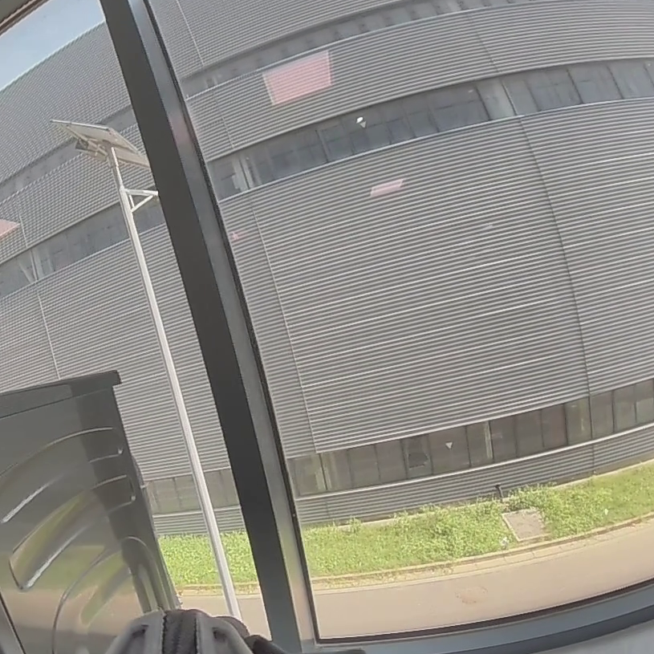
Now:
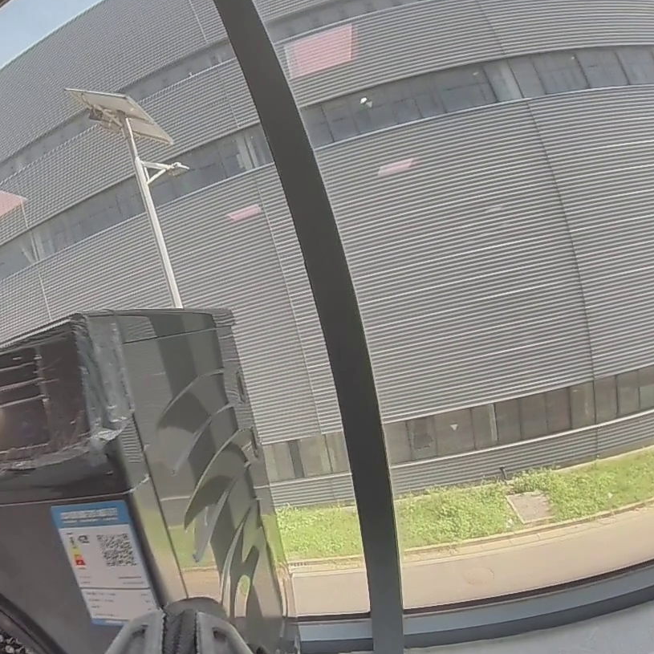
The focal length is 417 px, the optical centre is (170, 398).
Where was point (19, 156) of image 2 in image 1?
out of view
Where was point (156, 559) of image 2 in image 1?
out of view
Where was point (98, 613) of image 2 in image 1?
out of view
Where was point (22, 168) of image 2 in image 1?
out of view
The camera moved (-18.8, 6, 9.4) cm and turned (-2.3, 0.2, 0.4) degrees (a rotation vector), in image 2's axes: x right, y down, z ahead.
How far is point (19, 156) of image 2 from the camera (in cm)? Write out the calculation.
Match in image 1: out of view, so can't triangulate
Depth by eye ~ 101.5 cm
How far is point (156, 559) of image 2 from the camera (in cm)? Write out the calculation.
Match in image 1: out of view, so can't triangulate
Depth by eye ~ 28.9 cm
